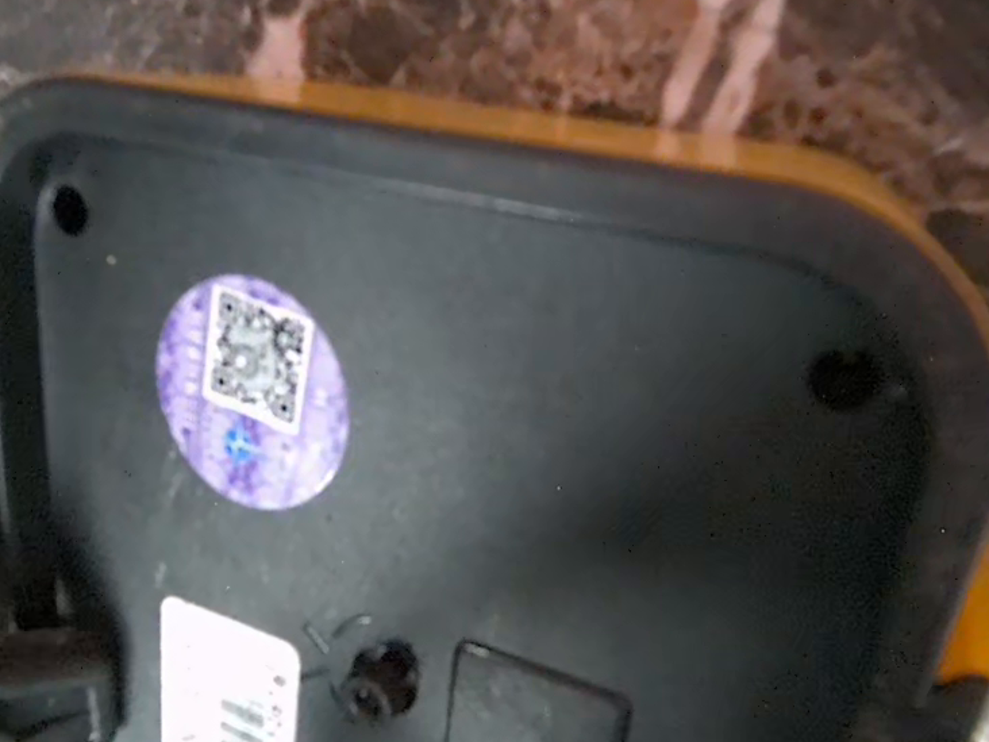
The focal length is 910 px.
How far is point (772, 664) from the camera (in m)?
0.077
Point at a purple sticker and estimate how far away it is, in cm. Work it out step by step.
Location: (254, 389)
Endpoints: (198, 284), (306, 499)
Span in the image = sqrt((306 - 198)^2 + (499 - 284)^2) = 241 px
True span ≈ 2.3 cm
Depth = focal length * true span / span in the image = 910 * 2.3 / 241 = 8.7 cm
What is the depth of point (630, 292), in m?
0.072
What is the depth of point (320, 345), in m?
0.087
